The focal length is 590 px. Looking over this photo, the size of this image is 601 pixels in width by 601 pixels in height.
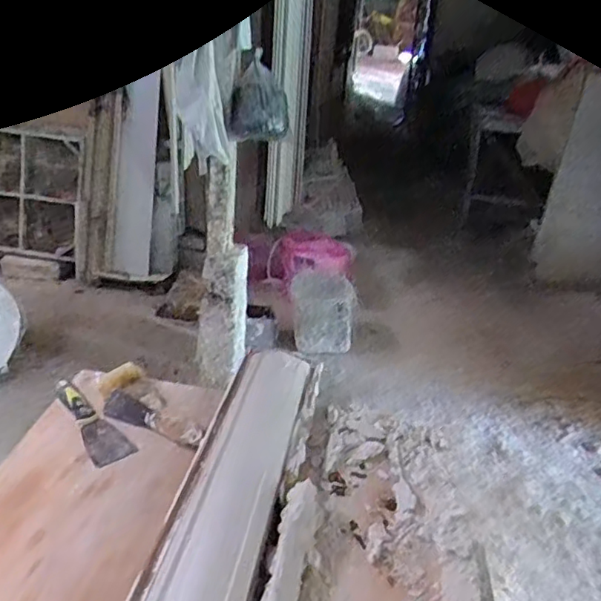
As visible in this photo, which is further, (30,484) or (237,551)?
(30,484)

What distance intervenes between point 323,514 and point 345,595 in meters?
0.100

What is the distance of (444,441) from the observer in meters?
0.874

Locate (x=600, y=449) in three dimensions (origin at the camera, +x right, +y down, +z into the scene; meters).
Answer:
(1.150, 0.570, 2.253)

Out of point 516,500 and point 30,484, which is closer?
point 30,484

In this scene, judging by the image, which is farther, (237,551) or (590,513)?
(590,513)

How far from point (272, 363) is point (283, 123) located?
1.074 meters

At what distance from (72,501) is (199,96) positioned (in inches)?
52.15

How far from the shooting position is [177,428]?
0.838m

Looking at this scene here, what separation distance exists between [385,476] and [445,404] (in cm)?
165.0

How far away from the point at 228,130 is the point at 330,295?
3.239 ft

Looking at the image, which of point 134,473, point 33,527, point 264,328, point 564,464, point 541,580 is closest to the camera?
point 33,527

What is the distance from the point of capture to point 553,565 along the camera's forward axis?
5.690 ft

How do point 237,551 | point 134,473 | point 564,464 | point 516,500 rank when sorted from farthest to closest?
point 564,464
point 516,500
point 134,473
point 237,551

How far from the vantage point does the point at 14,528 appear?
69.0cm

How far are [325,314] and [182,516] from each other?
1.978 meters

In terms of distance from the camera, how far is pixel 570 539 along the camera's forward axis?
6.062 ft

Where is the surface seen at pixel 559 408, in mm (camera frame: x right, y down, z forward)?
(1005, 420, 2286)

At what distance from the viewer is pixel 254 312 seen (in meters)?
2.778

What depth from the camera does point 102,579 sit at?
2.042ft

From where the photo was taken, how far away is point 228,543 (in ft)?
2.045

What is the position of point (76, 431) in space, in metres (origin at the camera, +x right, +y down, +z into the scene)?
(-0.322, 0.188, 0.844)

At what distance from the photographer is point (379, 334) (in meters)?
2.949
